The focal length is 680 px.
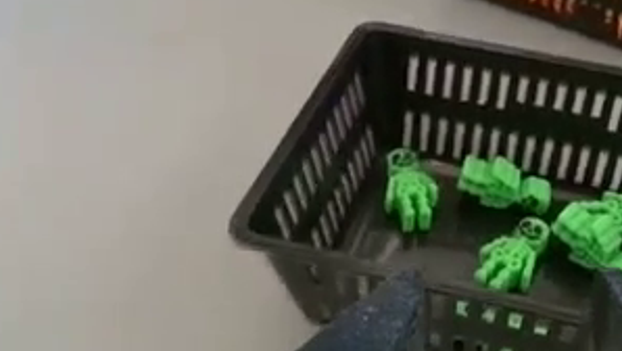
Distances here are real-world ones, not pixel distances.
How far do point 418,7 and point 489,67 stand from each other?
13.2 cm

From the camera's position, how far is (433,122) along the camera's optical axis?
26.2 cm

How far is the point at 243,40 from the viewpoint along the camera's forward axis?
0.35 metres

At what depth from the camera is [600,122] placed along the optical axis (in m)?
0.23

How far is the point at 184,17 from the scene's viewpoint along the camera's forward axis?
366 mm

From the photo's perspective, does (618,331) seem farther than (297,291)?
No

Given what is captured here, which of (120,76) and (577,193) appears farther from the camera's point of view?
(120,76)

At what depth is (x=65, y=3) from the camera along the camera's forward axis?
0.38 metres

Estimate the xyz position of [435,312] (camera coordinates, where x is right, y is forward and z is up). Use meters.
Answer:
(0.036, 0.193, -0.040)

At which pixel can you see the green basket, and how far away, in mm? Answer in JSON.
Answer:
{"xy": [545, 207], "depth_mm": 246}

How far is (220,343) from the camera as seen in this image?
224 mm

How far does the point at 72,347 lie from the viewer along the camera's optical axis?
0.747 feet

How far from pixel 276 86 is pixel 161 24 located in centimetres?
8.1

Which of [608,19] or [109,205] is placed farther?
[608,19]

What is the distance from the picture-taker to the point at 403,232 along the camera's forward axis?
249 millimetres

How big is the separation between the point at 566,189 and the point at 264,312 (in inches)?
4.90

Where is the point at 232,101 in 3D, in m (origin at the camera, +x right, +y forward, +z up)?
(-0.034, 0.315, 0.033)

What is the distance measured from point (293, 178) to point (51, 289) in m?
0.10
